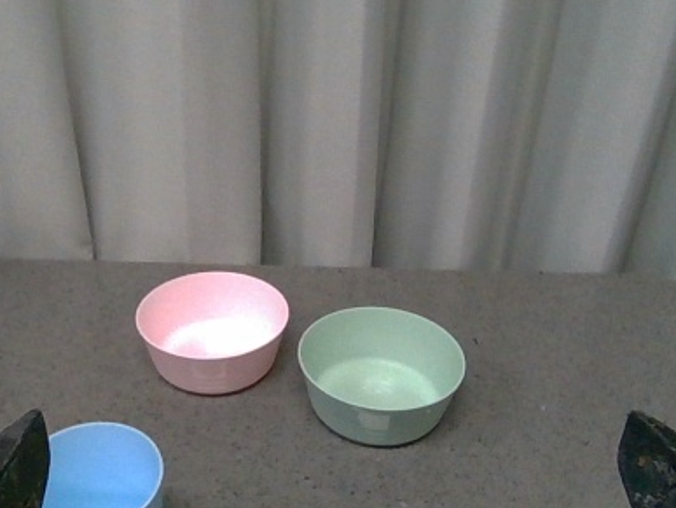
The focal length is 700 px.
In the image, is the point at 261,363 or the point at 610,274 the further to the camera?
the point at 610,274

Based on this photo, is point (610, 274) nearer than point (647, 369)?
No

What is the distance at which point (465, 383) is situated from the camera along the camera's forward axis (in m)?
0.56

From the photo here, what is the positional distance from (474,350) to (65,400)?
0.33 meters

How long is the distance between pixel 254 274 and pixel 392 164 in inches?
6.87

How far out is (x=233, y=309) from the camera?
59.6cm

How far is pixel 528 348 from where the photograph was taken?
1.976 feet

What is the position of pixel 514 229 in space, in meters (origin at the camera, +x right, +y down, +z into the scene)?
(0.184, -0.025, 0.757)

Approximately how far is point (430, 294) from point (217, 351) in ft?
0.71

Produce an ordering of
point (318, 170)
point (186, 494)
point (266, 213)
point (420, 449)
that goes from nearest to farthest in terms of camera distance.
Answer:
point (186, 494) → point (420, 449) → point (318, 170) → point (266, 213)

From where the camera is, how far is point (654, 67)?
0.63 meters

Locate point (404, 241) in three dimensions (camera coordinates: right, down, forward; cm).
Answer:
(6.7, -1.2, 73.7)

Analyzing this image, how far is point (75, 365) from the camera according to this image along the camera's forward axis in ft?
1.78

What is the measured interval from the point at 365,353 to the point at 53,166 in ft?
1.12

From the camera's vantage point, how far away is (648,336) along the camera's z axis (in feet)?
2.06

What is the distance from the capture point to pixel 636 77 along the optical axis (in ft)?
2.11

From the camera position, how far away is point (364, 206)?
2.252ft

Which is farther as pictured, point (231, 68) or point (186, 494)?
point (231, 68)

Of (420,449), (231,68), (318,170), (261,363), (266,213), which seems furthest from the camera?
(266,213)

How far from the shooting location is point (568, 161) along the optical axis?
70.6 cm

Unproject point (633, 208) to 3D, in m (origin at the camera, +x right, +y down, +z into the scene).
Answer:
(0.287, -0.044, 0.714)

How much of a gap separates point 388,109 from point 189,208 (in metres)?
0.21

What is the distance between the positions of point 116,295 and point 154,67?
0.691ft
